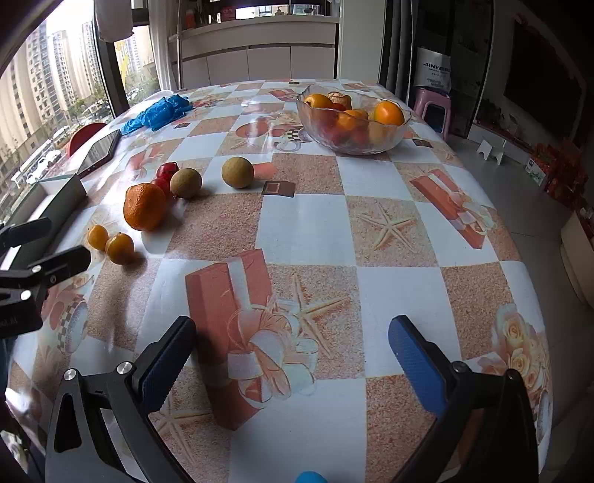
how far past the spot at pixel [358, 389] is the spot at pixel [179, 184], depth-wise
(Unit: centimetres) 6.8 centimeters.
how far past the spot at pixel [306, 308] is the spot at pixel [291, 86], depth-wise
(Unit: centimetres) 29.7 centimeters.
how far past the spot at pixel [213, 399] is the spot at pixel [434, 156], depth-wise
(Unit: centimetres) 12.5 centimeters.
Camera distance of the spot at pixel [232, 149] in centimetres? 22.5 centimeters.
